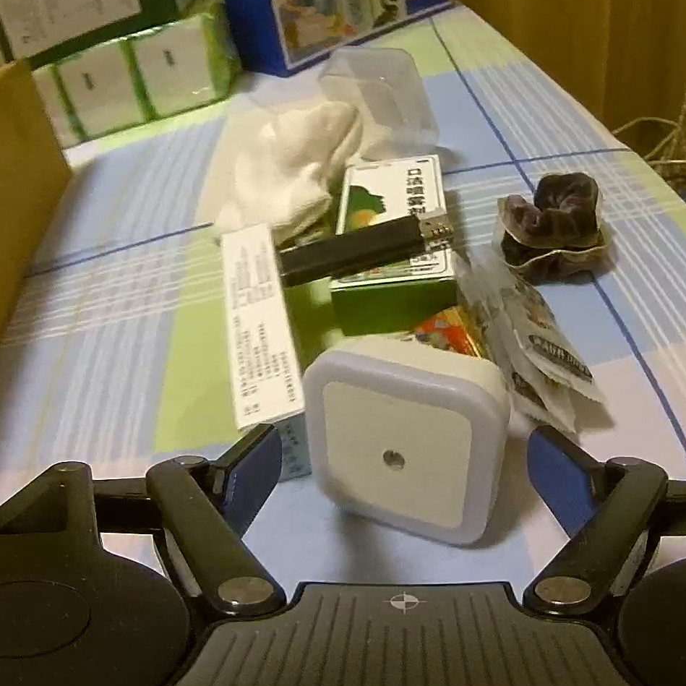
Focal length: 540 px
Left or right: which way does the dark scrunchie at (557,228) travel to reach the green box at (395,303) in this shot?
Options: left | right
left
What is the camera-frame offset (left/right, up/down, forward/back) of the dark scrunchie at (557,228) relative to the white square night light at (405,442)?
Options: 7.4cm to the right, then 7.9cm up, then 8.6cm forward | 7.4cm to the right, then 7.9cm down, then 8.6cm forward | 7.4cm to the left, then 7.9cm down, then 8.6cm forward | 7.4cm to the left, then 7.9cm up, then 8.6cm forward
7.4cm to the right, then 7.9cm up, then 8.6cm forward
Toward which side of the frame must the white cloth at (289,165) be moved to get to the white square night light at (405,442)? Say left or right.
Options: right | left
right
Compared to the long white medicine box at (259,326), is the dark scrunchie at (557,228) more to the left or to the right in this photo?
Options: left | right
right
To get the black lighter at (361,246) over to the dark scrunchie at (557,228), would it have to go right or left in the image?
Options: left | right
right
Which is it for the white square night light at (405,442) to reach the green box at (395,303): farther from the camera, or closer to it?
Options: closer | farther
farther
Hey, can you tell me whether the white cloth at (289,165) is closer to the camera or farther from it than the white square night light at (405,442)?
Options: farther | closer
farther
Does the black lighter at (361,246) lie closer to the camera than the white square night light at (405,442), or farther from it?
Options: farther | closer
farther
